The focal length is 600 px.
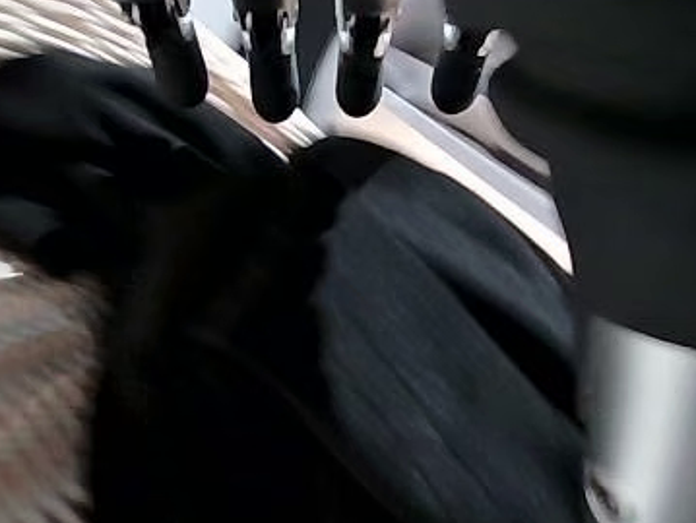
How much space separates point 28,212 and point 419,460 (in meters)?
0.123

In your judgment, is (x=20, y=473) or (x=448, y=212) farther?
(x=448, y=212)

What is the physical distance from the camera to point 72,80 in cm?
16.9

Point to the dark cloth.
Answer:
[388, 353]

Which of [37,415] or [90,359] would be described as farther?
[90,359]

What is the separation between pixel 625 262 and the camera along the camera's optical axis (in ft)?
0.220

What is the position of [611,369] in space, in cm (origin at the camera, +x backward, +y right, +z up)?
(-7.8, 3.2, -1.3)

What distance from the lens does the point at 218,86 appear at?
0.779 ft

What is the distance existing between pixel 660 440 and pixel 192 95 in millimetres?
115

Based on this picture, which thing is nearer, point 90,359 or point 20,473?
point 20,473

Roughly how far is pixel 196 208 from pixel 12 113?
0.061 m

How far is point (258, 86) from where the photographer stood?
0.474 ft

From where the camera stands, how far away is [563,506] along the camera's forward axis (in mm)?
123

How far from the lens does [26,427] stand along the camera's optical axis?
12.6 centimetres

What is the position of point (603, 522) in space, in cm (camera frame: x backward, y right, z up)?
(-9.3, 3.7, -3.8)

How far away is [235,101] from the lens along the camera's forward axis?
23.8 centimetres

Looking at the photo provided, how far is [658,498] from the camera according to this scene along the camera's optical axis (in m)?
0.084

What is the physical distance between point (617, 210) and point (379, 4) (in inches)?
3.71
